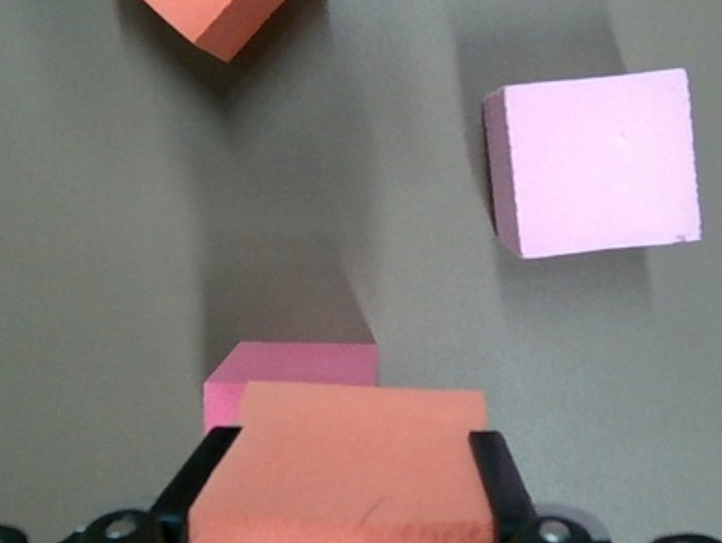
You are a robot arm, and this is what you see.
- How far from the camera would you say the orange foam cube located at (342,527) is, in mm?
- about 124 millimetres
- Order pixel (554,248) and pixel (355,229) by distance to the camera: which is closest?
- pixel (554,248)
- Tell me how far it is between the orange foam cube located at (342,527) and pixel (658,241). I need it in mm.
- about 166 millimetres
